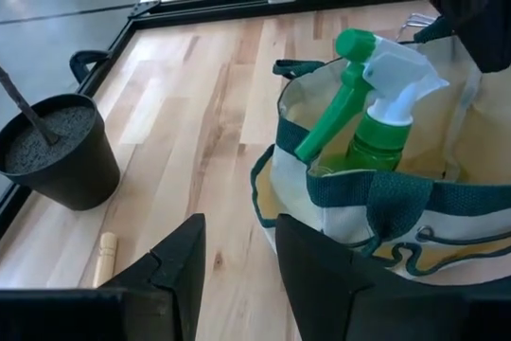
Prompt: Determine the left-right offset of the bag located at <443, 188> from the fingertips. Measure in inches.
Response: Right 4.3 inches.

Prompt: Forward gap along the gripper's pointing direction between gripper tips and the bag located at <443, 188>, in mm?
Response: 49 millimeters.

